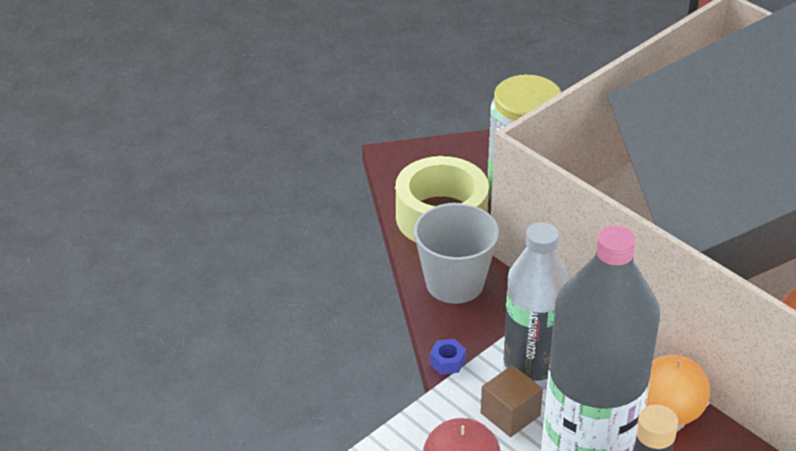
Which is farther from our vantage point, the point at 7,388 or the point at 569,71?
the point at 569,71

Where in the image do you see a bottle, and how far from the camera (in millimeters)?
(601, 351), 1127 millimeters

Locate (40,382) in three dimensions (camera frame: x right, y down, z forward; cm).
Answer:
(-63.1, 27.8, 242.8)

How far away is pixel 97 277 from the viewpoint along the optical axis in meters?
2.630

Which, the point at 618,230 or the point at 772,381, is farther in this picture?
the point at 772,381

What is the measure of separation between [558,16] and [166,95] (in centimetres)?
95.7

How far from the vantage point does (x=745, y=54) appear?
1443 millimetres

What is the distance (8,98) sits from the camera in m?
3.070

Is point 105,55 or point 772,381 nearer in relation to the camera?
point 772,381

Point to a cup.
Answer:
(455,241)

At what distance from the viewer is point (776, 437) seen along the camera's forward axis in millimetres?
1327

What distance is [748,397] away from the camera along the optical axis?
52.42 inches

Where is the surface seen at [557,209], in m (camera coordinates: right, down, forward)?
(0.164, -0.017, 1.419)

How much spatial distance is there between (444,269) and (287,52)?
1.835 m

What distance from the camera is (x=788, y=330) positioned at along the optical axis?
49.08 inches

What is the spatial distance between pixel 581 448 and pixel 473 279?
30.0 centimetres

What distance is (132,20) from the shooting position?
330.5 centimetres

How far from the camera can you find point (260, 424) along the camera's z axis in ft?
7.717

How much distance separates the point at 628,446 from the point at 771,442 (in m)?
0.198
